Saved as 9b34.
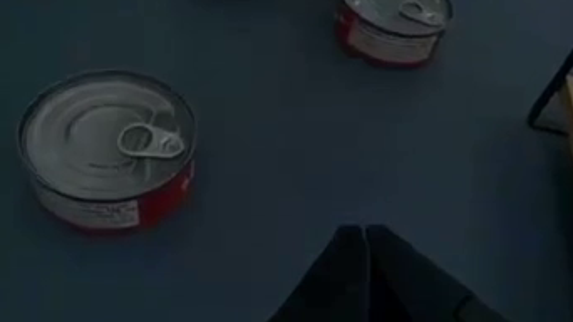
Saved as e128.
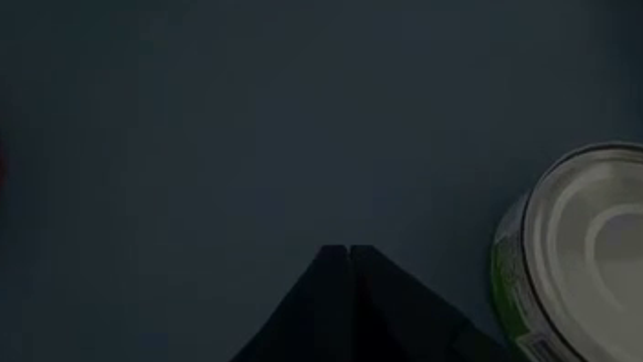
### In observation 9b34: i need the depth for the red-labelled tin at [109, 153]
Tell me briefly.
0.269 m, roughly.

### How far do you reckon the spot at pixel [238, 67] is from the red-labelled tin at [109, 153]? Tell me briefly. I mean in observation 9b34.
Close to 0.126 m.

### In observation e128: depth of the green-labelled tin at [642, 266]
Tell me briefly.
Around 0.191 m.

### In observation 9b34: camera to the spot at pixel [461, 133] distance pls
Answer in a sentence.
The spot at pixel [461, 133] sits about 0.362 m away.

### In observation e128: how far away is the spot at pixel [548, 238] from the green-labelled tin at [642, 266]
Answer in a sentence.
It comes to 0.030 m.

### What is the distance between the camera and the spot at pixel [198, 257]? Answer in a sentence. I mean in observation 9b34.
That's 0.274 m.

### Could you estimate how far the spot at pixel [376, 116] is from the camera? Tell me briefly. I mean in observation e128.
Roughly 0.240 m from the viewpoint.

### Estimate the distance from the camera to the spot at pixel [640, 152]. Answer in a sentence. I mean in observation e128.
It's 0.211 m away.

